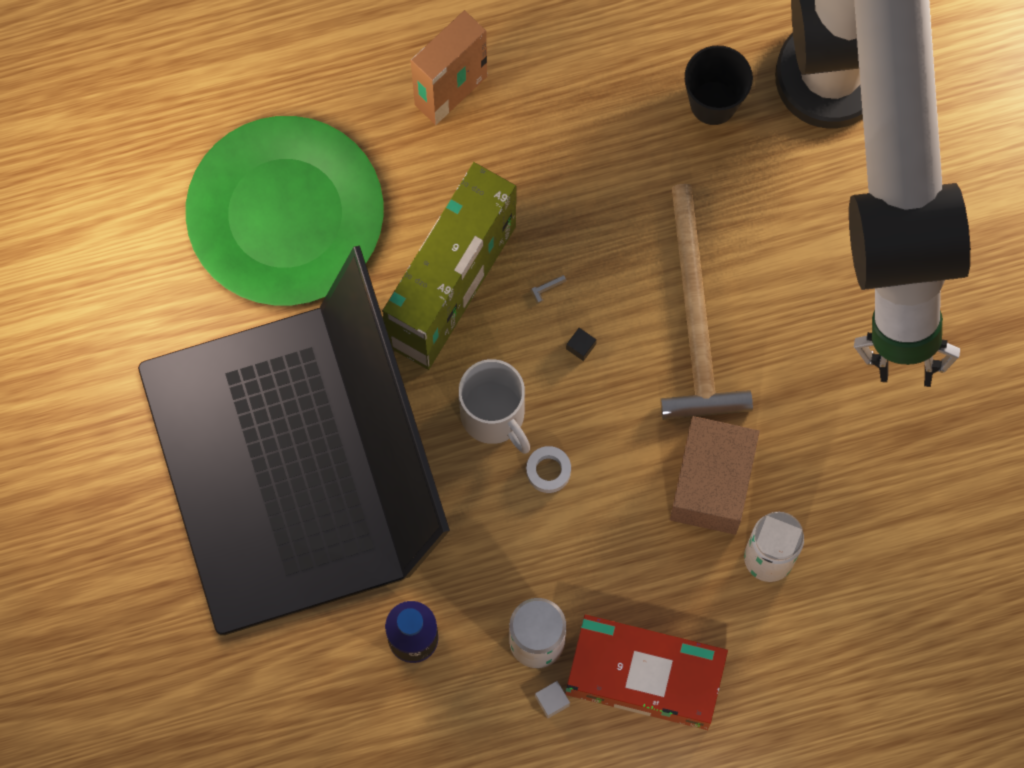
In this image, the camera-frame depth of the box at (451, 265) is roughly 3.62 m.
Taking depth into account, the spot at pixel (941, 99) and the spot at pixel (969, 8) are 0.13 m apart.
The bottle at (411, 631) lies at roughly 3.56 m from the camera.
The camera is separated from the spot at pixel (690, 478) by 3.65 m.
